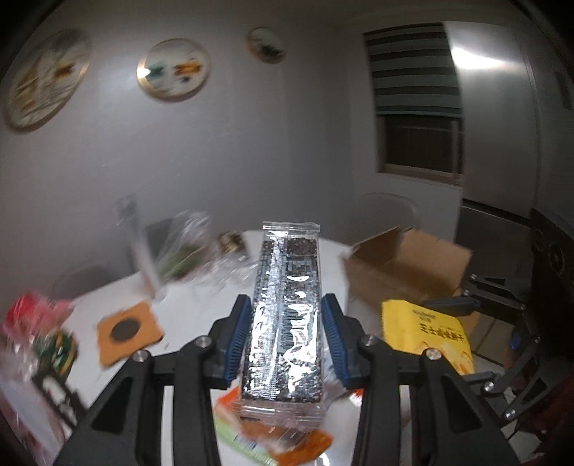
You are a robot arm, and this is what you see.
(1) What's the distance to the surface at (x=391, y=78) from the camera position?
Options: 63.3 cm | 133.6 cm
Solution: 133.6 cm
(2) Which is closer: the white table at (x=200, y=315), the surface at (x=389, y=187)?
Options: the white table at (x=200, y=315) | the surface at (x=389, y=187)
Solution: the white table at (x=200, y=315)
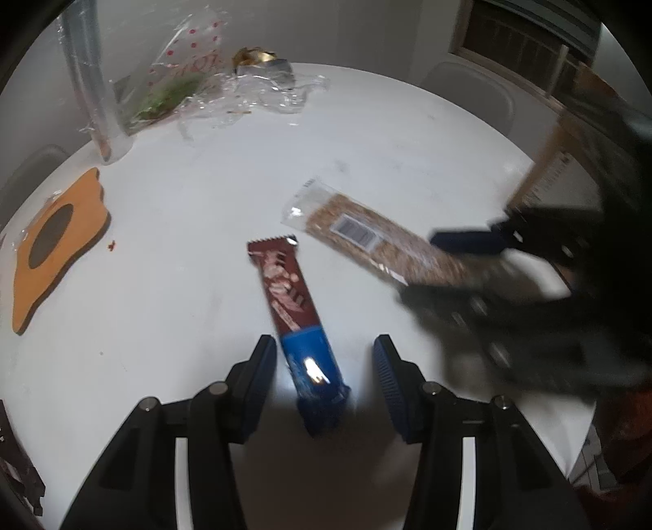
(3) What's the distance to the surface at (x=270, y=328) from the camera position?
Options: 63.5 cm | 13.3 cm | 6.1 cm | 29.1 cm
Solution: 13.3 cm
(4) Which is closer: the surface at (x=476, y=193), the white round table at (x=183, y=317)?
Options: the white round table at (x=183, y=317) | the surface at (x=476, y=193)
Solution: the white round table at (x=183, y=317)
